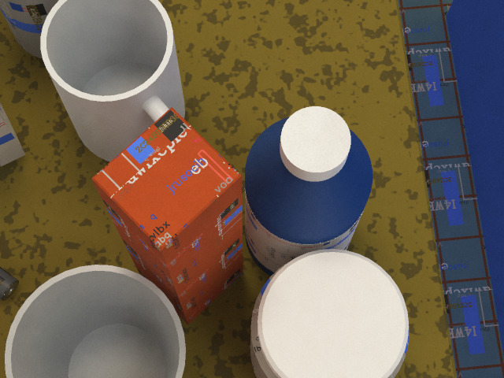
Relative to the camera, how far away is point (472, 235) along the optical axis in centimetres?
135.8

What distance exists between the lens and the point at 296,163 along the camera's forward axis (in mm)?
417

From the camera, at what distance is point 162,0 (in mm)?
618

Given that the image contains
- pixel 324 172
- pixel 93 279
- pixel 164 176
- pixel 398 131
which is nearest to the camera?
pixel 164 176

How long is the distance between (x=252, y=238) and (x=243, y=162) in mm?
75

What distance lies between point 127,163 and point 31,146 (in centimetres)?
21.7

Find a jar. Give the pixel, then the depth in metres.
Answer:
(329, 320), 0.460 metres

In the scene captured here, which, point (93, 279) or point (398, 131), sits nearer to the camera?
point (93, 279)

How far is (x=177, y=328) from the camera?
0.47 meters

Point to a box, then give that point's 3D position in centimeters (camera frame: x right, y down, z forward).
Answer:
(177, 213), at (-2.9, 0.9, 38.4)

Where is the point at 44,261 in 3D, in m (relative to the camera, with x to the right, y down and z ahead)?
(-0.120, 0.042, 0.570)

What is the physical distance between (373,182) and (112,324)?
17.3 centimetres

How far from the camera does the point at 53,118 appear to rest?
1.952 feet

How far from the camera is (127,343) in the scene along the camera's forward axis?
55.2 centimetres

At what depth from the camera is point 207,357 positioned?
0.55 metres

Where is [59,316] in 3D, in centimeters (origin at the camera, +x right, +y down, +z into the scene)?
(-10.0, 6.6, 51.0)

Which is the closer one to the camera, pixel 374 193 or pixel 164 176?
pixel 164 176

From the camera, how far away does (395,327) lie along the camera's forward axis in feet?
1.51

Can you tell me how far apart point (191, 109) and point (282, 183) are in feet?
0.56
